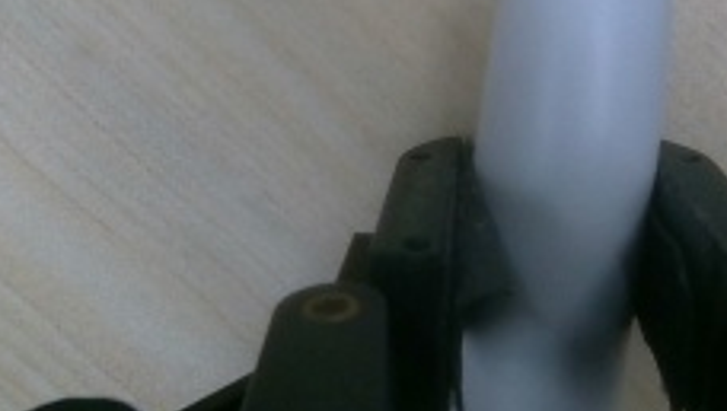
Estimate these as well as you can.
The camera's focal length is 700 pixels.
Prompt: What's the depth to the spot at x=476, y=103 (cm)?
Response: approximately 10.8 centimetres

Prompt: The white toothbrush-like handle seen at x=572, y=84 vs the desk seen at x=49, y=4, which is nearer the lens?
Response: the white toothbrush-like handle

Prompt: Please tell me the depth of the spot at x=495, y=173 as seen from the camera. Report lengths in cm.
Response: approximately 8.3 centimetres

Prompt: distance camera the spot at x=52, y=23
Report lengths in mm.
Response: approximately 117 millimetres

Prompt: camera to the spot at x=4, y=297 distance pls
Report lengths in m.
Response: approximately 0.135 metres

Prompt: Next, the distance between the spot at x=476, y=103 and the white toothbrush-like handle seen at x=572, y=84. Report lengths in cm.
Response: approximately 3.3 centimetres

